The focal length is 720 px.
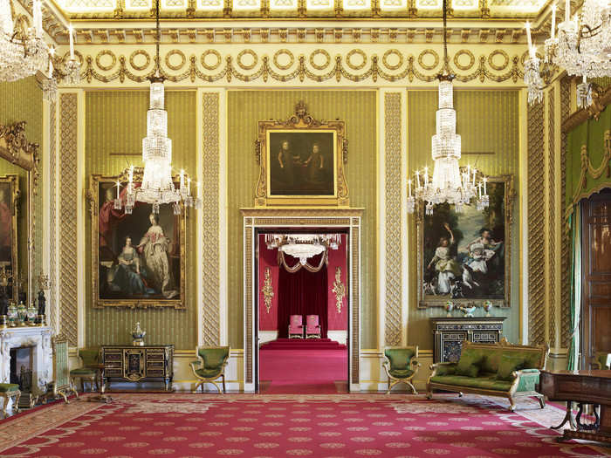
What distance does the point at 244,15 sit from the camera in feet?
40.0

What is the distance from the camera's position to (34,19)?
572 cm

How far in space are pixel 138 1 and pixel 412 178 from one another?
553cm

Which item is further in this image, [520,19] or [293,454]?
[520,19]

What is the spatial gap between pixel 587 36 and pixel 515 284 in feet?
23.7

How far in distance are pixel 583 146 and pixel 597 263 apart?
1761 mm

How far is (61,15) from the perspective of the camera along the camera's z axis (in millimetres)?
11664

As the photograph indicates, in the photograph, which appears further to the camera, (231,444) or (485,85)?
(485,85)

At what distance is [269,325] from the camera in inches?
864

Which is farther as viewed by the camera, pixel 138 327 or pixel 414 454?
pixel 138 327

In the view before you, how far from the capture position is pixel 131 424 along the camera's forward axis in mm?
8859

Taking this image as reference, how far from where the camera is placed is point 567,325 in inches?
457

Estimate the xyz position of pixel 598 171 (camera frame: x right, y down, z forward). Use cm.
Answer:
(406, -80, 1004)

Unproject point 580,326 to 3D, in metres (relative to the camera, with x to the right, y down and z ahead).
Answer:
(4.25, 1.51, 11.18)

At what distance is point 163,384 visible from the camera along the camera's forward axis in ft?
39.3

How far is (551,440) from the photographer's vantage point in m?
7.90

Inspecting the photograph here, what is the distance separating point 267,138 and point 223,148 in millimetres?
782

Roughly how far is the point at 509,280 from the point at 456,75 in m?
3.62

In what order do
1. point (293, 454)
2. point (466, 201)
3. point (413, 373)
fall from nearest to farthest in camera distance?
point (293, 454) → point (466, 201) → point (413, 373)

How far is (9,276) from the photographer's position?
1044cm

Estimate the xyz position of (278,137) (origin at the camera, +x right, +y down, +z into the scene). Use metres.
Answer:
(-0.46, -1.57, 12.43)

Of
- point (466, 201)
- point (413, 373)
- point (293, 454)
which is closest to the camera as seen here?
point (293, 454)

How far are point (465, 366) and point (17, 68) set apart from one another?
304 inches
